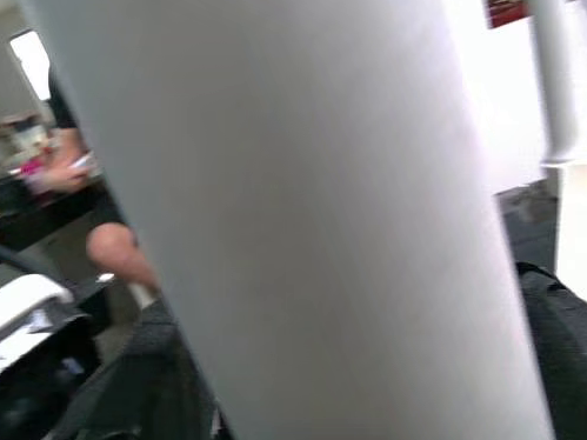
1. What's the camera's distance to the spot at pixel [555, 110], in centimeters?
41.8 centimetres.
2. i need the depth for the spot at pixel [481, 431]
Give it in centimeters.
5.6 centimetres.
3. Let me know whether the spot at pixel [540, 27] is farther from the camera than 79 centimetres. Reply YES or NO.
NO.
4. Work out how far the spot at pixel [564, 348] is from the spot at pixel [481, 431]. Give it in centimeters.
1.9 centimetres.
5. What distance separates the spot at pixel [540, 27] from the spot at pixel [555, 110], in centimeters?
7.4 centimetres.
